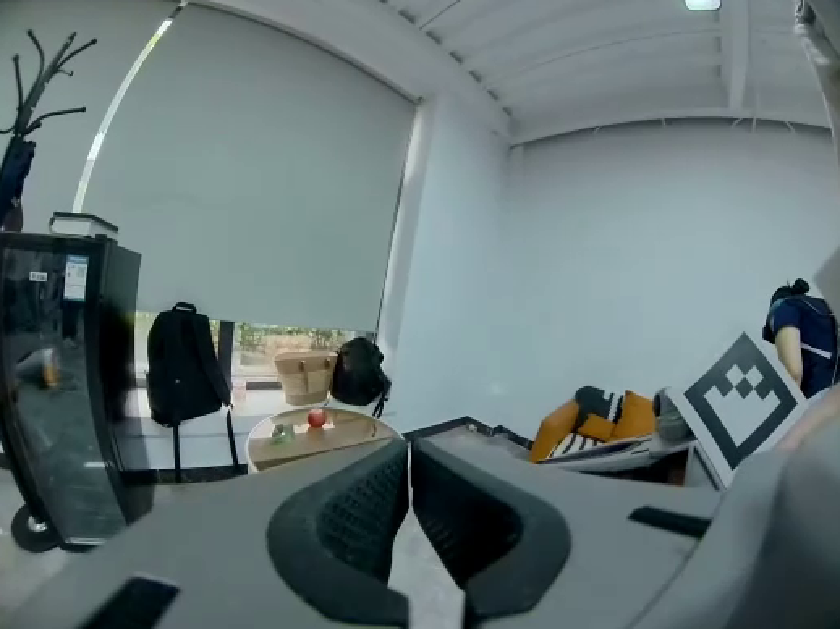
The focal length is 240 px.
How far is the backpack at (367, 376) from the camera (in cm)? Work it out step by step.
Real size ≈ 31.1 cm
Endpoints: (336, 369), (388, 381)
Size in pixels = sqrt((388 - 336)^2 + (381 - 369)^2) = 53 px
Depth = focal length * real size / size in pixels = 240 * 31.1 / 53 = 140.8 cm
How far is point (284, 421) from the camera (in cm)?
94.5
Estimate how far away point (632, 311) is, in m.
1.409
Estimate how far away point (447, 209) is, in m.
1.668
